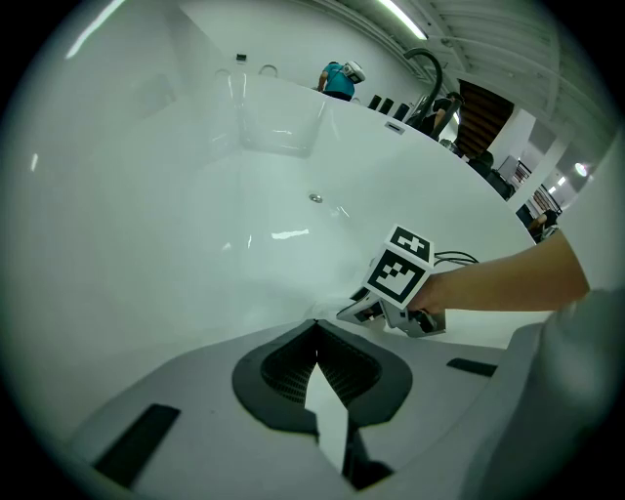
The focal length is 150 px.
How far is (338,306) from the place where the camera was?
0.924ft

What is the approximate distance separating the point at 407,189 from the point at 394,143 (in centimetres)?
20.7

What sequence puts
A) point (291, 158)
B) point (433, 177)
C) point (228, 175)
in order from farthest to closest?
point (291, 158) → point (228, 175) → point (433, 177)

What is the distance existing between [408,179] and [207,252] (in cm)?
64.9

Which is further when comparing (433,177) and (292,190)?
(292,190)

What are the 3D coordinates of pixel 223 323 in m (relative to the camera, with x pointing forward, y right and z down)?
(0.242, -0.175, 0.143)

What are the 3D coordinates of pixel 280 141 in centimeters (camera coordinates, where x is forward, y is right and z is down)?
(79.7, -20.7, -68.7)

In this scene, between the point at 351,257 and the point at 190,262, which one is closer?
the point at 190,262

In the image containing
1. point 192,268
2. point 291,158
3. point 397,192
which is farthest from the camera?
point 291,158

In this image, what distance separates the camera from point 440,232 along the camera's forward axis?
0.360m

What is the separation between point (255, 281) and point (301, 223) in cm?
27.4

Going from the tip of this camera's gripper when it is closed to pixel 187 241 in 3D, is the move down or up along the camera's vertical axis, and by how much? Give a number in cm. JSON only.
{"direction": "up", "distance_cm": 7.4}

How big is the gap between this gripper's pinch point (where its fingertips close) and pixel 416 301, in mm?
152

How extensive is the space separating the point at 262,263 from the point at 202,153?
72.9 centimetres

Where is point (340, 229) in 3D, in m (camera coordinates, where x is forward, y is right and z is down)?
(0.582, 0.107, -0.079)

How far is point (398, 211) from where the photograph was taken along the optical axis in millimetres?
468

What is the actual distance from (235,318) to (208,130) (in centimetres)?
94.4

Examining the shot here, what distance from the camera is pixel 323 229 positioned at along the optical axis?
0.550 metres

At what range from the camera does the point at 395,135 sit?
0.444m

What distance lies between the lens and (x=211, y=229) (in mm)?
362

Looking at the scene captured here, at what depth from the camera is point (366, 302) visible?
0.218 m

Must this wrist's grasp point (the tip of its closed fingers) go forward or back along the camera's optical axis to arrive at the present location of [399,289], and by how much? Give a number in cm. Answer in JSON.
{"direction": "forward", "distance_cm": 5.2}

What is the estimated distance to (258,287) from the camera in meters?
0.333

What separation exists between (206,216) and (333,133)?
803mm

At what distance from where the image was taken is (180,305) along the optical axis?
0.728ft

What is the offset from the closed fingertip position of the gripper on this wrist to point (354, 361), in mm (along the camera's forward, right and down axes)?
(-43, 14, 7)
